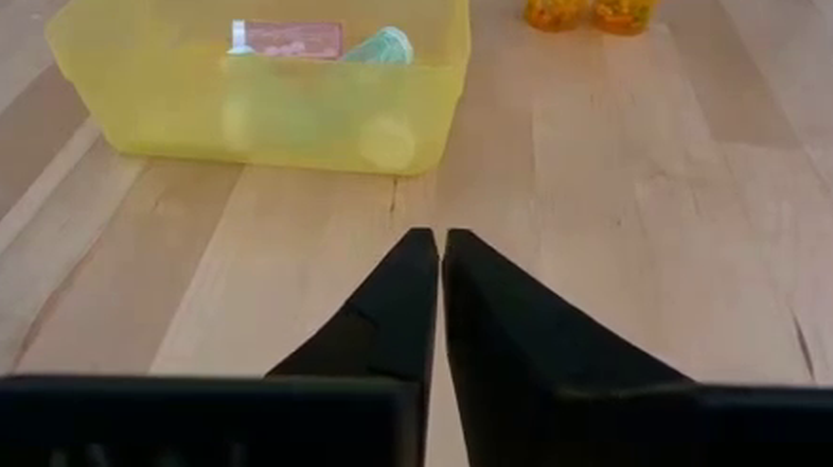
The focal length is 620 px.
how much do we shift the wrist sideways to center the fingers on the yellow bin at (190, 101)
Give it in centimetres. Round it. Left: 10 centimetres.
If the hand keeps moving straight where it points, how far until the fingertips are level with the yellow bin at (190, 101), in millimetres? Roughly 173 millimetres.
